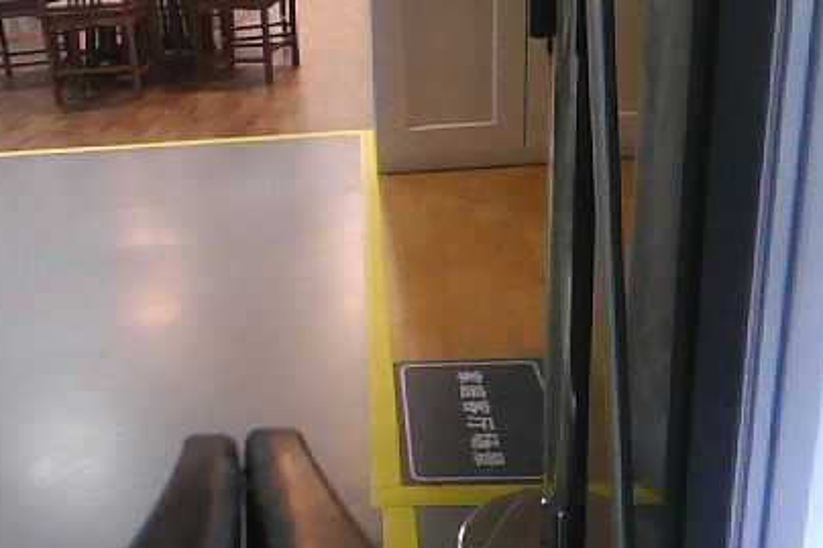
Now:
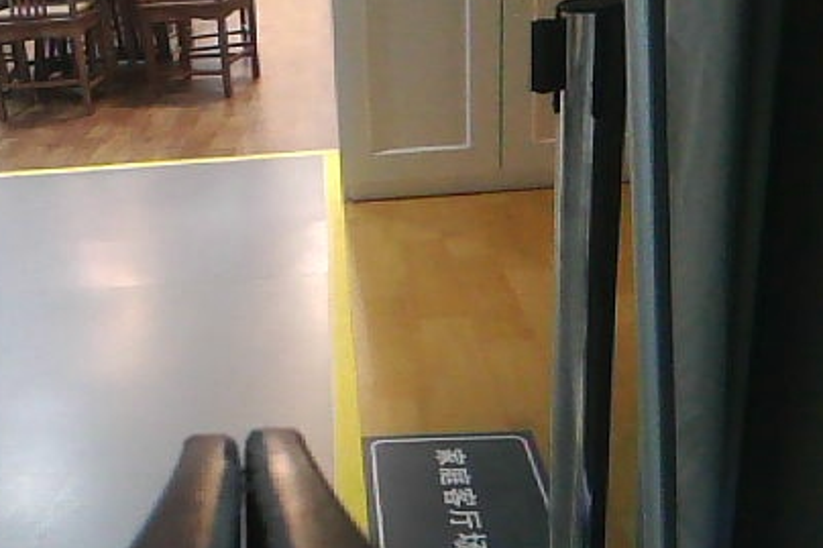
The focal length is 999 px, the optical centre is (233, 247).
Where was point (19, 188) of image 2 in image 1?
[78, 162]
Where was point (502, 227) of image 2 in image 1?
[524, 195]
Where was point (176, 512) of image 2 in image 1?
on the gripper
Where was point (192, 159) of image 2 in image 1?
[237, 138]
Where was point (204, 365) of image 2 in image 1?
[253, 307]
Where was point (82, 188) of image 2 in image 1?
[136, 163]
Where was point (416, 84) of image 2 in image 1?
[447, 66]
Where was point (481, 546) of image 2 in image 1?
[493, 442]
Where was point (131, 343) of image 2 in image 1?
[187, 289]
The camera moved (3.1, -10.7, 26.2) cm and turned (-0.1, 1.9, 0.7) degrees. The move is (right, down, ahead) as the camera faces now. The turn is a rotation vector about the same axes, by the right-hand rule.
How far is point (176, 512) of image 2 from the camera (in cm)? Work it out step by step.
Match in image 1: it moves with the camera, so can't triangulate
Depth: about 9.6 cm
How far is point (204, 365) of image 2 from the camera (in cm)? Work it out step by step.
Match in image 1: (253, 307)
Lens distortion: small
Corrected for the turn = (253, 307) rotated by (0.1, -1.9, -0.7) degrees = (221, 305)
Shift in y = 305 - 365 = -60 px
Pixels from centre = 305 - 247 = 58 px
Depth = (focal length * move down - pixels from centre * move ahead) / shift = (999 * (-10.7) - 58 * 26.2) / (-60) = (-10689.3 - 1519.6) / (-60) = -12208.9 / (-60) = 203.5 cm
